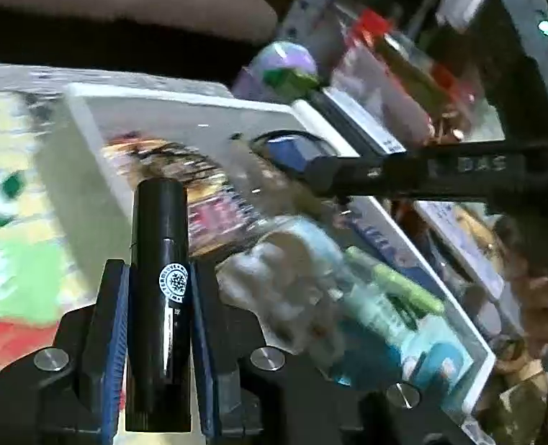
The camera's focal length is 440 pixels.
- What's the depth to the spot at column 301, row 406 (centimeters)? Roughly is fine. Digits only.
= 7
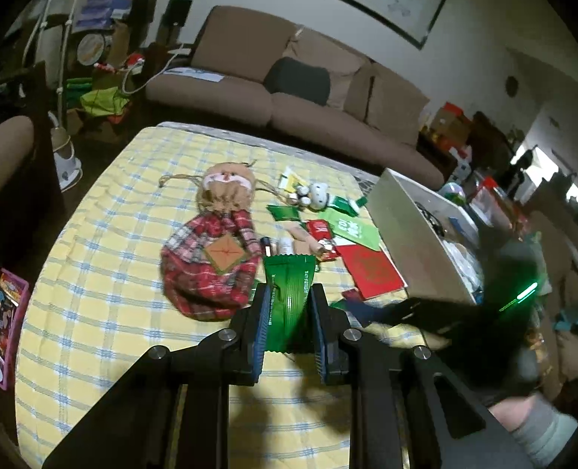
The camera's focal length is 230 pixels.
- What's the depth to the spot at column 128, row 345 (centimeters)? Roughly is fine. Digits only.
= 16
